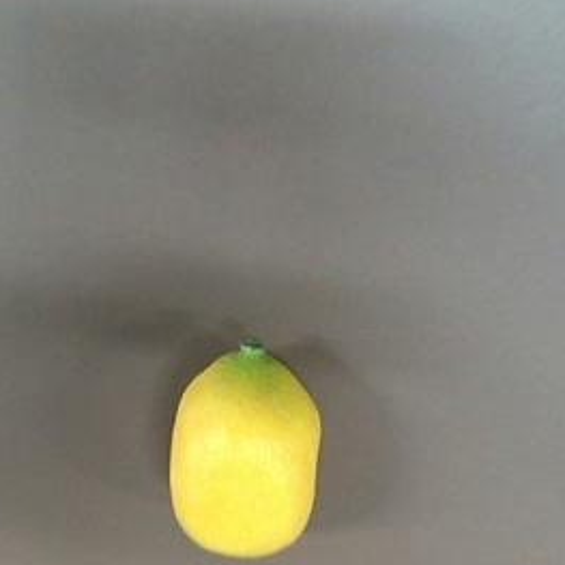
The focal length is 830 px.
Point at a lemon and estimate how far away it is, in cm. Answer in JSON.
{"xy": [245, 435], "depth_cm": 29.3}
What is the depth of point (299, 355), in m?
0.342
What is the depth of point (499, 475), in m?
0.346
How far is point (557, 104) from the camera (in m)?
0.288
